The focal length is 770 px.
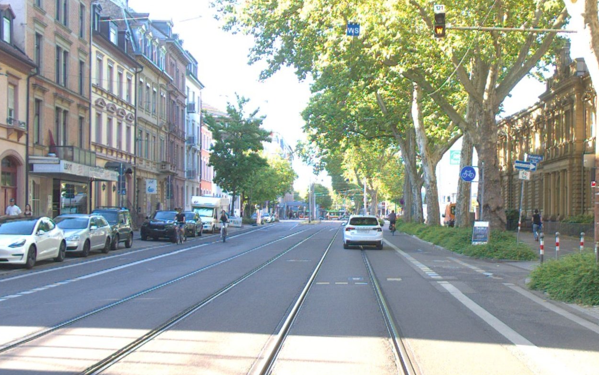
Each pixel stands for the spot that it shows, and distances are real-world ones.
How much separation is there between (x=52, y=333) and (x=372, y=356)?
4276 mm

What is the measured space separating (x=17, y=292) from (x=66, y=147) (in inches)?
1119

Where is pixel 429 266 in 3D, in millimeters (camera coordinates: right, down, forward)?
(3768, 2158, 22018)

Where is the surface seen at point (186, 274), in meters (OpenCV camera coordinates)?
(-2.77, 2.05, 19.32)

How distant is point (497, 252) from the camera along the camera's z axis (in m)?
27.2

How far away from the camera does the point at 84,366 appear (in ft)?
25.5

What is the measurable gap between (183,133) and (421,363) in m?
74.5

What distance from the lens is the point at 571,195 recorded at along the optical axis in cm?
5180

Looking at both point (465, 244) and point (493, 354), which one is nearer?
point (493, 354)

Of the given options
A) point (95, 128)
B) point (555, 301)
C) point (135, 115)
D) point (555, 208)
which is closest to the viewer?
point (555, 301)

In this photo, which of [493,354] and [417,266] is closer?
[493,354]

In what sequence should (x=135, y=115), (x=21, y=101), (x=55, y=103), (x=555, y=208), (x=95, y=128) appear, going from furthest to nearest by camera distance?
1. (x=135, y=115)
2. (x=555, y=208)
3. (x=95, y=128)
4. (x=55, y=103)
5. (x=21, y=101)

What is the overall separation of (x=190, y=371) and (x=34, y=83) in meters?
36.5

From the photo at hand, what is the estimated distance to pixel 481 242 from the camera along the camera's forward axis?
94.8 feet

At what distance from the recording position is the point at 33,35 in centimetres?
4105

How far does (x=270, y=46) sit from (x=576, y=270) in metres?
21.8

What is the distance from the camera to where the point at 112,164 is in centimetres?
5385

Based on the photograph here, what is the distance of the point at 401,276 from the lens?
18.5m

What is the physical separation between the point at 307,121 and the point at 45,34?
119ft

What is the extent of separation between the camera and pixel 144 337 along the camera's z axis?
9.57m

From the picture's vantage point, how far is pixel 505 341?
9231 millimetres

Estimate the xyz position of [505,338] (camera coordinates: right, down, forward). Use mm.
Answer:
(2606, 1829, 9565)
